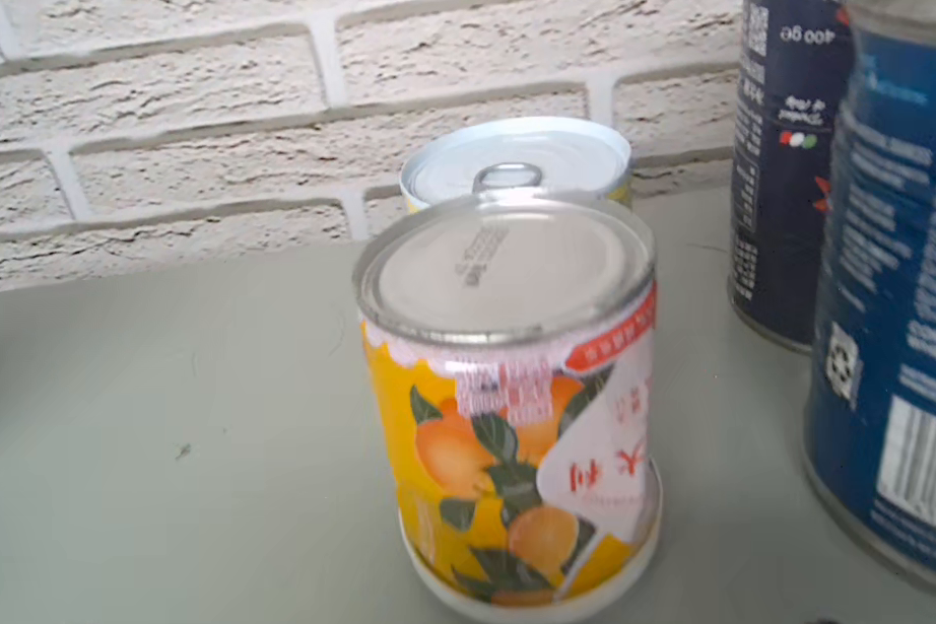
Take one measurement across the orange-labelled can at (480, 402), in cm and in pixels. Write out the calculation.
Physical span ≈ 5.6 cm
Opposite edges: (377, 404), (650, 399)
Span in the image = √((650 − 377)² + (404 − 399)²) = 273 px
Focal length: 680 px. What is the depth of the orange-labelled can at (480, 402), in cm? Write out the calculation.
Depth = focal length × physical span ÷ span in the image = 680 × 5.6 ÷ 273 = 13.9 cm
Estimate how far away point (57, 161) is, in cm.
40.3
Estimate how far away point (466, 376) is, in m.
0.12
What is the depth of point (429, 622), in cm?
16.1
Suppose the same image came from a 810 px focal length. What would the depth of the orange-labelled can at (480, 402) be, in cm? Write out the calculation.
Depth = focal length × physical span ÷ span in the image = 810 × 5.6 ÷ 273 = 16.6 cm
